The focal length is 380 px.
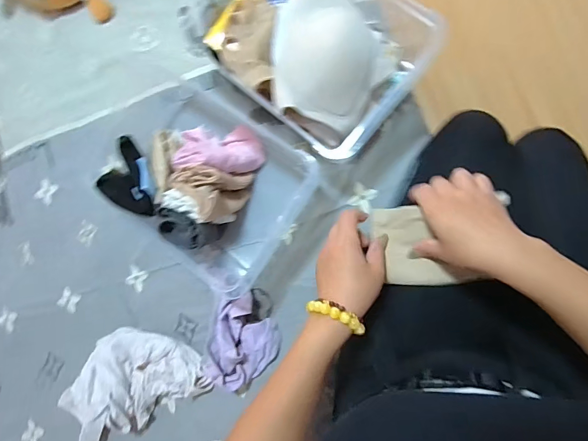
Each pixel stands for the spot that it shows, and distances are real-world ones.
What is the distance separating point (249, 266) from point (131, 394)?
0.920 feet

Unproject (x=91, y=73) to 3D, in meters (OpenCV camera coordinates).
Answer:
(-0.376, -0.273, 0.715)

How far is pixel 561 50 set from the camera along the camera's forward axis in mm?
972

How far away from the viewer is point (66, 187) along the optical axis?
716 mm

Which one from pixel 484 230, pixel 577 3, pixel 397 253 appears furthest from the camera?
pixel 577 3

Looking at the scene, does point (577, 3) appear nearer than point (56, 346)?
No

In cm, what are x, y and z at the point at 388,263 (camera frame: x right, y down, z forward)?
(12.0, 5.5, 49.1)

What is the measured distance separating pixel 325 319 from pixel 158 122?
0.495 metres

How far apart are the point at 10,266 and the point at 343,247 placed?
2.183 ft

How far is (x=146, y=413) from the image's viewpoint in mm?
644

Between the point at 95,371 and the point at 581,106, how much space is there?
1.195 meters

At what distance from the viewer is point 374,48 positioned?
0.529 meters

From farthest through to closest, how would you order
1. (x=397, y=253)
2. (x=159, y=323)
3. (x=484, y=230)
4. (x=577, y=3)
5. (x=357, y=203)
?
1. (x=577, y=3)
2. (x=159, y=323)
3. (x=357, y=203)
4. (x=397, y=253)
5. (x=484, y=230)

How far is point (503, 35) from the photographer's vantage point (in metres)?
1.026

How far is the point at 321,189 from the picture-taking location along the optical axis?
2.012 ft

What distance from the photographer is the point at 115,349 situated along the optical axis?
2.086ft

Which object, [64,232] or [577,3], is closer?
[64,232]

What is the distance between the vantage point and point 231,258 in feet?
2.162

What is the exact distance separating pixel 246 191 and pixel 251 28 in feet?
0.808

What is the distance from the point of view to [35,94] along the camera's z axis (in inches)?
29.23

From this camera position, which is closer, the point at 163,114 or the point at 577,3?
the point at 163,114

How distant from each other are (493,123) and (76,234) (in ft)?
2.355

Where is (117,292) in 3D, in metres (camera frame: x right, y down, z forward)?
(-0.319, 0.130, 0.692)
